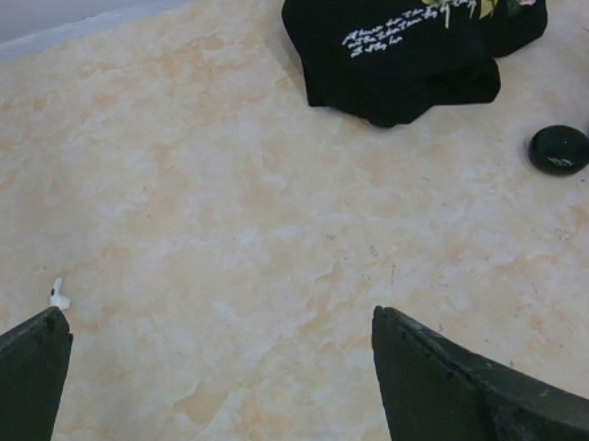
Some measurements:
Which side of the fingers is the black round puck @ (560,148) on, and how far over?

Right: 28.9 centimetres.

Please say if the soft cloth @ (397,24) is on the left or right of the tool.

Right.

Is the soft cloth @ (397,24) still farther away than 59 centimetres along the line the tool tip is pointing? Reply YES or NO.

NO.

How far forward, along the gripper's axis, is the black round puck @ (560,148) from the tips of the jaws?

27.1 centimetres.

